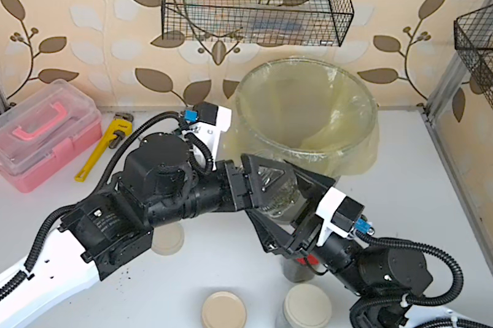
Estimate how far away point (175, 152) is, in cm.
49.4
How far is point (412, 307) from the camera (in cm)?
58.9
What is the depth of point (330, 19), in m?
0.94
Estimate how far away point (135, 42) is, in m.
1.10
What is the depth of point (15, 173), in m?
1.01
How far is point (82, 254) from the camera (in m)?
0.47
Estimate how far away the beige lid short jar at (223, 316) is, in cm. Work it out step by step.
Edges: (200, 316), (246, 316)
True size: about 8.2 cm
Size in the image = 246 - 200 = 46 px
Focal length: about 450 px
Distance from the camera = focal length * true size / size in the image = 450 * 8.2 / 46 = 80.2 cm
